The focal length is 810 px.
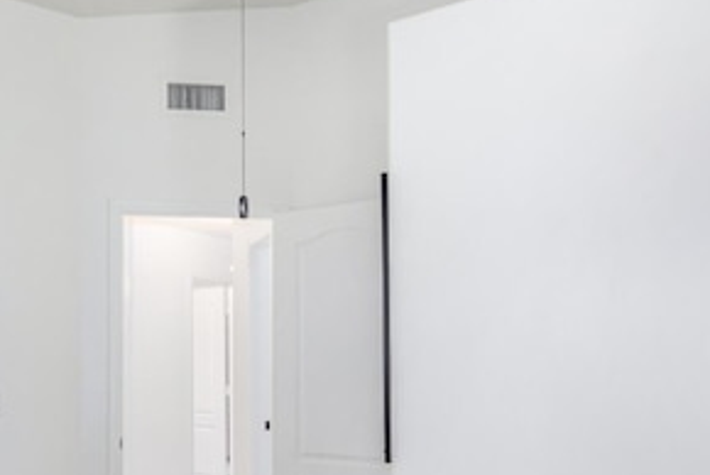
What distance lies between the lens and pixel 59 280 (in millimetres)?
3564

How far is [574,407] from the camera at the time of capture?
8.13ft

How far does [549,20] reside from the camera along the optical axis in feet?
8.74

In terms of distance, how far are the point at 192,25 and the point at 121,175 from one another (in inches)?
31.0

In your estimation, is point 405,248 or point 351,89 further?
point 351,89

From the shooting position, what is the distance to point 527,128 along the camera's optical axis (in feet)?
8.72

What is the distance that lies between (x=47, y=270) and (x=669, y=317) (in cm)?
249

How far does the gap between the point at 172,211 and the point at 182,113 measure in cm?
47

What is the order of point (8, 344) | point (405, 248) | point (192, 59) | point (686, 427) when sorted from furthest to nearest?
1. point (192, 59)
2. point (8, 344)
3. point (405, 248)
4. point (686, 427)

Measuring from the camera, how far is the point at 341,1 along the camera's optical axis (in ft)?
12.7

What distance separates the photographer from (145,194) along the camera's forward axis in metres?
3.77

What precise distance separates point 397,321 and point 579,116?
0.82 meters

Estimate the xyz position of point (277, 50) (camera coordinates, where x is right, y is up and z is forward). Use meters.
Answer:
(-0.38, 0.88, 3.98)

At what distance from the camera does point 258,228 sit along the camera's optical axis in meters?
4.33

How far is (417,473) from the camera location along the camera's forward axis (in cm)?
268

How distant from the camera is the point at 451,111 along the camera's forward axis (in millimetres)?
2787

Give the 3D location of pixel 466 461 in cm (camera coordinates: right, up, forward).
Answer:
(34, -71, 261)

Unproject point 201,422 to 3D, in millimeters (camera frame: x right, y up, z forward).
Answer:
(-1355, -1646, 7001)

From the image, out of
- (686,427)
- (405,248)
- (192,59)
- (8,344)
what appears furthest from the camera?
(192,59)

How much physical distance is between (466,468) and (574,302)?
605mm

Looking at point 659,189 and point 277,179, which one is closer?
point 659,189

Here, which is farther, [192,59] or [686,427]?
[192,59]

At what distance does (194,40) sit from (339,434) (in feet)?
6.45
